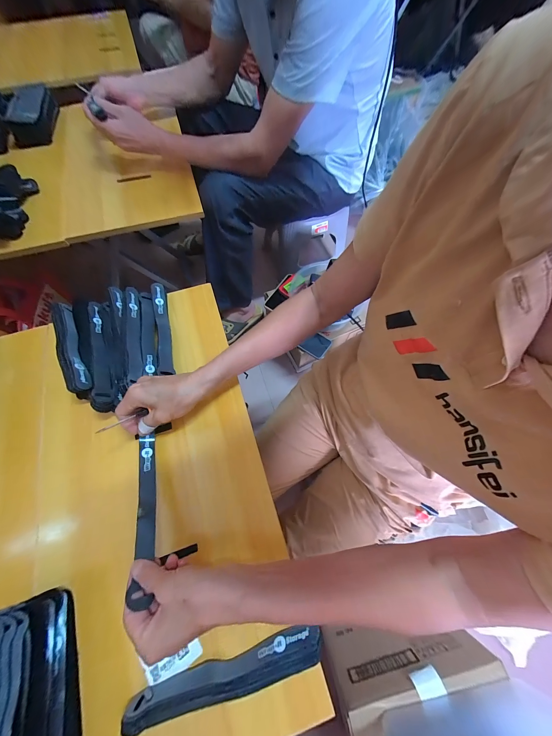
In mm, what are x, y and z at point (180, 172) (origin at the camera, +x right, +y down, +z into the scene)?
(-247, -504, 632)

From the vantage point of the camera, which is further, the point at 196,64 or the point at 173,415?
the point at 196,64

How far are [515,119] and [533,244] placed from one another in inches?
3.04

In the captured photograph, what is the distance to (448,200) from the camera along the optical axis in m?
0.176

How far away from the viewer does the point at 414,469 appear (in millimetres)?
350

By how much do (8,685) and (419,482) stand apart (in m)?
0.473

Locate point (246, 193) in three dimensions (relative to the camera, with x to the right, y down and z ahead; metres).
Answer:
(-0.073, -0.423, 0.596)

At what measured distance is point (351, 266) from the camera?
0.270 meters

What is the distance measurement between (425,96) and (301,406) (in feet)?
7.267

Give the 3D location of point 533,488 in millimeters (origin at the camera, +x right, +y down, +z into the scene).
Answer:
(180, 84, 171)

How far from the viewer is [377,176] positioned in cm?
109.8

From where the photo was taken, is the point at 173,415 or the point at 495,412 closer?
the point at 495,412

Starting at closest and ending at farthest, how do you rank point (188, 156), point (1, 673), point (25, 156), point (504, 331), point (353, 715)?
1. point (504, 331)
2. point (1, 673)
3. point (353, 715)
4. point (188, 156)
5. point (25, 156)

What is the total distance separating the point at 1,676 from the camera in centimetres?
21.4

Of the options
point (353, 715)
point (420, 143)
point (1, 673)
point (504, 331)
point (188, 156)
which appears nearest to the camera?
point (504, 331)

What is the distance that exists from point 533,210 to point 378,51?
0.699 meters

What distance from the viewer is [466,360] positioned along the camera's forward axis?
0.628 feet

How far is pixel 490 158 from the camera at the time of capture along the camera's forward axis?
0.153m

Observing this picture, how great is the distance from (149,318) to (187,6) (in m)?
1.225

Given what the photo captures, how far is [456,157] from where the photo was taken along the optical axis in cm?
16.1

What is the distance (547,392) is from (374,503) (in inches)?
13.87

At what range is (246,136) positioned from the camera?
530 mm

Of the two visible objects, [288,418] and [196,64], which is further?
[196,64]
